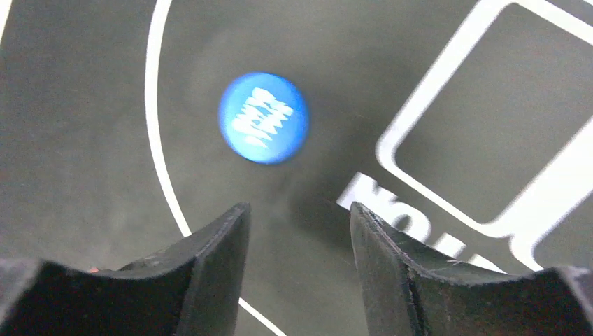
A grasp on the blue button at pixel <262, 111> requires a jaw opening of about 5.1 cm.
